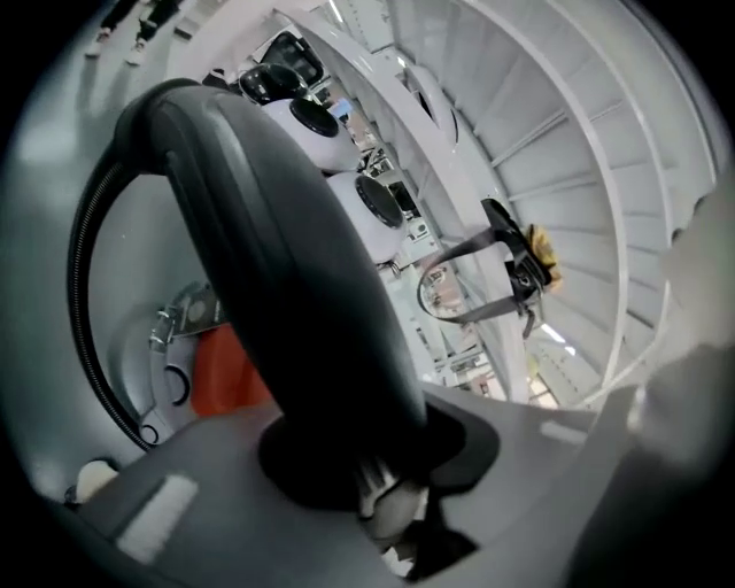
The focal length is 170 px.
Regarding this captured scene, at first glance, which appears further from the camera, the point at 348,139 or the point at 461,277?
the point at 461,277

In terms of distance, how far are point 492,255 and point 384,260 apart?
273mm

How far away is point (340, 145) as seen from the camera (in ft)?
1.53

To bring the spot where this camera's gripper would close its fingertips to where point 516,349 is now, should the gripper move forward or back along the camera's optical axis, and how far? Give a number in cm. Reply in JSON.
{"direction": "forward", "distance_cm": 23.5}

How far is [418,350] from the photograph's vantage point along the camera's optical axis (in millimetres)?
930

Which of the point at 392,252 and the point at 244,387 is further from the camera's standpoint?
the point at 392,252

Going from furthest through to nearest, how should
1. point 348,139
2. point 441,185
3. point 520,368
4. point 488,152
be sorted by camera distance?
point 488,152 → point 348,139 → point 520,368 → point 441,185

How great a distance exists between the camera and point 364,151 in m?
0.79

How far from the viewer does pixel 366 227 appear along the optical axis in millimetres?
395

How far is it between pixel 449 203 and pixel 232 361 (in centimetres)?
40.5

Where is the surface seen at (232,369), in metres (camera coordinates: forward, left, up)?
(0.131, 0.132, -0.072)

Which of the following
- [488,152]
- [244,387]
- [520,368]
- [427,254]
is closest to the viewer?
[244,387]

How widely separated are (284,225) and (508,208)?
3.613ft

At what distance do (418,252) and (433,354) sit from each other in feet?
15.48

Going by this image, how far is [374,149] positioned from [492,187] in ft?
2.18

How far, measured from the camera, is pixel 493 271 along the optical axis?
30.4 cm

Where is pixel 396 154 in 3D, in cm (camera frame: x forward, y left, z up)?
(73.3, -13.0, 70.4)

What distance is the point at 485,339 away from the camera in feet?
2.79

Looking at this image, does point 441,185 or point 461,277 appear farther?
point 461,277

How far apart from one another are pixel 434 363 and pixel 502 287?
983mm

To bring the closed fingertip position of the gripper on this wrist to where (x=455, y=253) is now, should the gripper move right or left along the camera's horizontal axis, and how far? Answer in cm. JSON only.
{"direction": "right", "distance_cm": 14.9}

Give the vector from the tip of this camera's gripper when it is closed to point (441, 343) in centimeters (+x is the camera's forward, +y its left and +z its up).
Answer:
(109.7, -51.5, -32.2)

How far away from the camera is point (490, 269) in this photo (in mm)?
303

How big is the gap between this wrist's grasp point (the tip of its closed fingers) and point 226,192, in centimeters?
12.1

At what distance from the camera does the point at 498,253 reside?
0.962 feet

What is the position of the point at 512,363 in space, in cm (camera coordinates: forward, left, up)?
(35.9, -36.9, -18.3)

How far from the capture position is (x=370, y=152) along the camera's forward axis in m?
0.79
